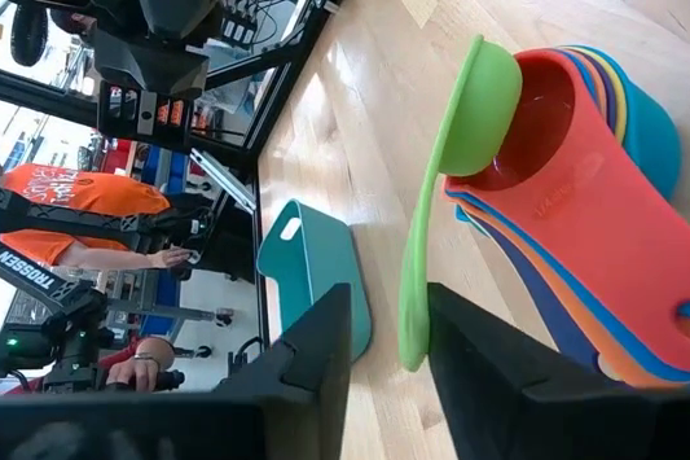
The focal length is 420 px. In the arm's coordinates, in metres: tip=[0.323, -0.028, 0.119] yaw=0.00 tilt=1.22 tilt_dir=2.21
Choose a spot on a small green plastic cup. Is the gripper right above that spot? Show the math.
Small green plastic cup: at (475, 91)
Where the gripper would land: (647, 356)
Gap right in the picture ~ 0.027 m (measured parallel to the ground, though from here the point appears left of the landing spot)
Gap up in the picture ~ 0.060 m
Picture right, in the arm's axes = (cos(yaw), sin(yaw)) = (cos(0.00), sin(0.00)) = (1.000, 0.000)
Picture up, in the arm's axes = (-sin(yaw), cos(yaw)) = (0.000, 1.000)
Move = gap right * picture right + gap up * picture up = 0.027 * (1.000, 0.000) + 0.060 * (0.000, 1.000) = (0.027, 0.060) m
Target = tip + move = (0.323, -0.028) + (0.027, 0.060) = (0.350, 0.032) m
Length of the move = sqrt(0.027**2 + 0.060**2) = 0.066 m
Lined up (within 0.02 m)? 0.066 >= 0.02, so no
